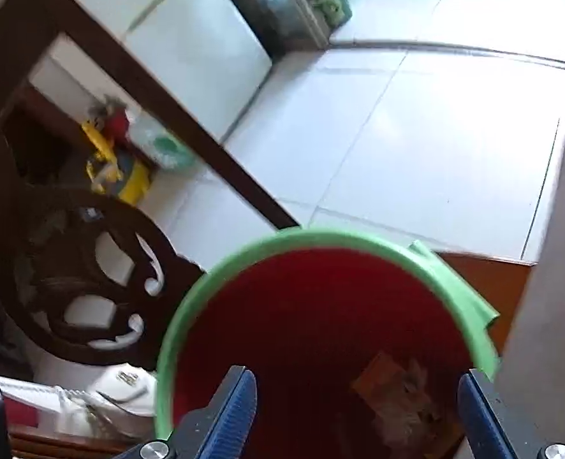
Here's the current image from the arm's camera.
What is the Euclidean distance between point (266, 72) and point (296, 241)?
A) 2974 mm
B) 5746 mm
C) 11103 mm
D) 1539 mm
D
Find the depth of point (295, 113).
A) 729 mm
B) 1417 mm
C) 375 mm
B
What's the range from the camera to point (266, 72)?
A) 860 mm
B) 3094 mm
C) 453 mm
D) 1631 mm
D
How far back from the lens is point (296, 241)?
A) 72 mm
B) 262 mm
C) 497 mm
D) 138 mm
B
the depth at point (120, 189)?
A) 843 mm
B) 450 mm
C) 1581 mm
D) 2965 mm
C
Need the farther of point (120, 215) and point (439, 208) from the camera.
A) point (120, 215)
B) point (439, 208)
B
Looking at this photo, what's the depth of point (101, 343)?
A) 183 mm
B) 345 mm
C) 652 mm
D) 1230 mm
B
